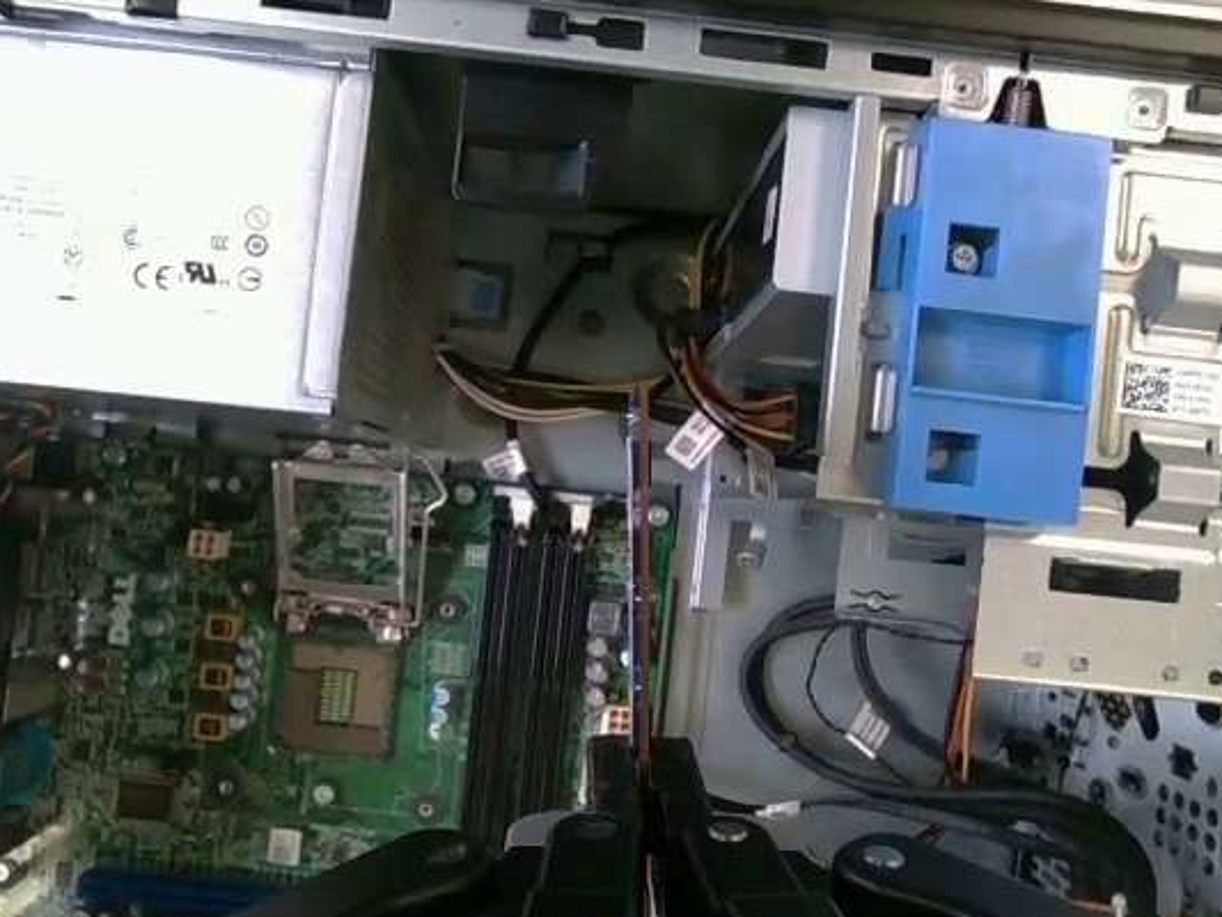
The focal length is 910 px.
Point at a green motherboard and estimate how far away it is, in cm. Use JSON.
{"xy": [244, 743], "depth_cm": 33.6}
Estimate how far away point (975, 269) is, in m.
0.19
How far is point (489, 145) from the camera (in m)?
0.20
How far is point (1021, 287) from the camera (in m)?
0.19
